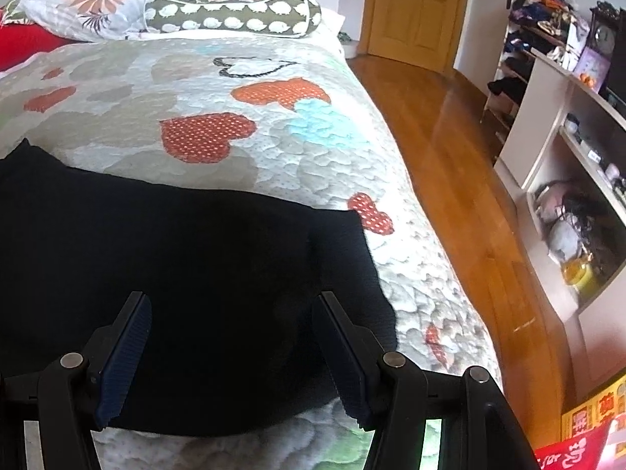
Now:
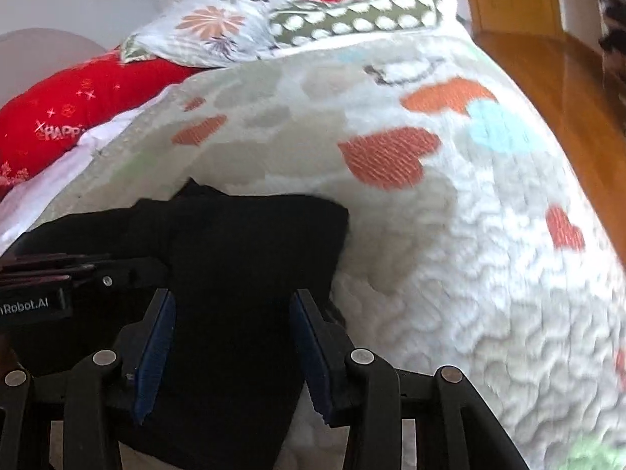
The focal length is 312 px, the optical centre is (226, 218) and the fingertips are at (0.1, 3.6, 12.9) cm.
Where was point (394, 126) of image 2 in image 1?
[216, 111]
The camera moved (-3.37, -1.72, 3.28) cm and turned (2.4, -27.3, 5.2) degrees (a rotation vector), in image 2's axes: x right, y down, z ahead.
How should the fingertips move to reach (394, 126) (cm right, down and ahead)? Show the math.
Match in image 1: (216, 111)
Lens distortion: too large to triangulate
Estimated depth: about 25.9 cm
Right of the camera: about 16.1 cm
Down from the camera: about -8.8 cm
From the fingertips = (right, down, depth) - fingertips = (16.1, -8.8, 25.9) - (0.1, 3.6, 12.9) = (16.0, -12.4, 13.0) cm
If I closed now, would that point be between the fingertips? no
